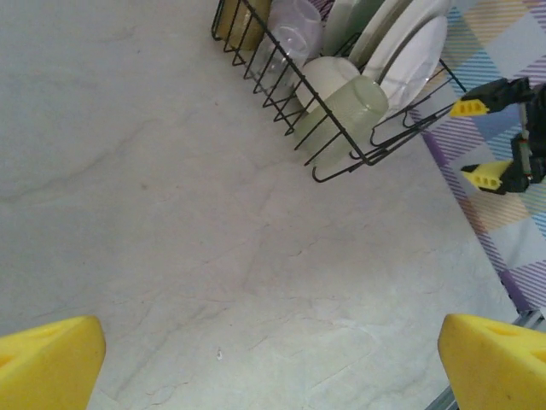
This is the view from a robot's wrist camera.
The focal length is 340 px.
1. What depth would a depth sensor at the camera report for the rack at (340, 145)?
44.3 cm
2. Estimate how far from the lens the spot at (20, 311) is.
25.8 cm
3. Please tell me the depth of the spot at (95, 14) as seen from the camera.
41.6 cm
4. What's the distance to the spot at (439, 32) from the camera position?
53.4 cm
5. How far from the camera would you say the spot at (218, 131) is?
43.7 cm
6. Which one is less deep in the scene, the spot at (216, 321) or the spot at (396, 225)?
The spot at (216, 321)
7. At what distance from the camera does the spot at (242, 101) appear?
48.6 cm
